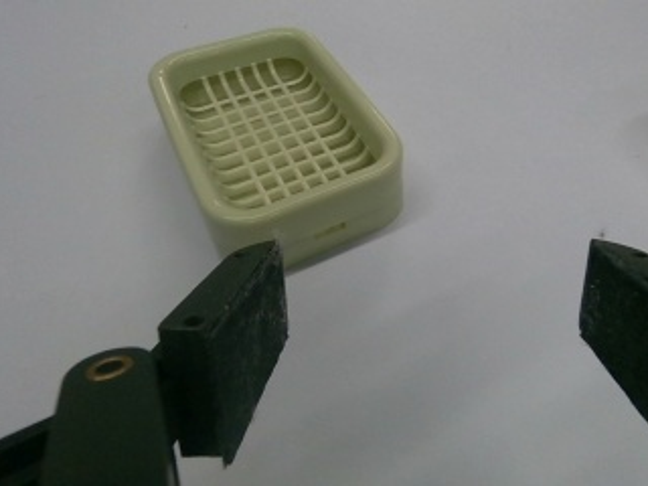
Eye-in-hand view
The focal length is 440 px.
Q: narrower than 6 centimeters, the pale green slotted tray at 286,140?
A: No
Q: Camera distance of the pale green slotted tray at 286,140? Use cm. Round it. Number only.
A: 21
